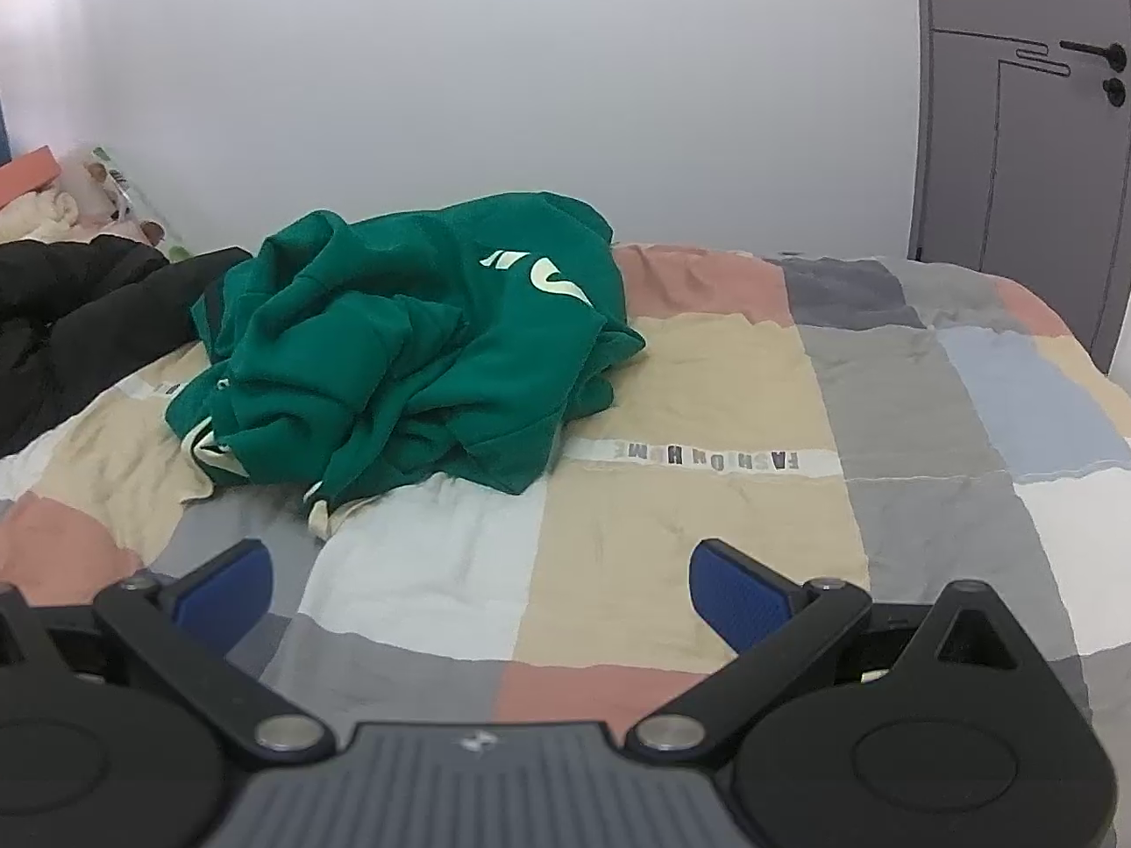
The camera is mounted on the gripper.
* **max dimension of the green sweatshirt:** 0.404 metres
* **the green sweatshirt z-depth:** 0.494 metres
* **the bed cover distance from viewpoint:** 0.483 metres
